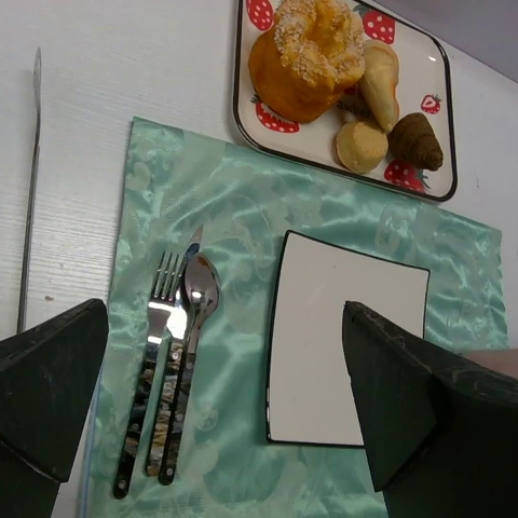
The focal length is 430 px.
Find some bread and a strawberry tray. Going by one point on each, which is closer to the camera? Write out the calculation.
Bread: at (304, 62), depth: about 42.4 cm
Strawberry tray: at (424, 91), depth: about 62.2 cm
Comparison: 42.4 < 62.2
Closer: bread
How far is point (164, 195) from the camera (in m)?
0.412
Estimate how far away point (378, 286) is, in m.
0.505
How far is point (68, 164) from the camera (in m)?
0.382
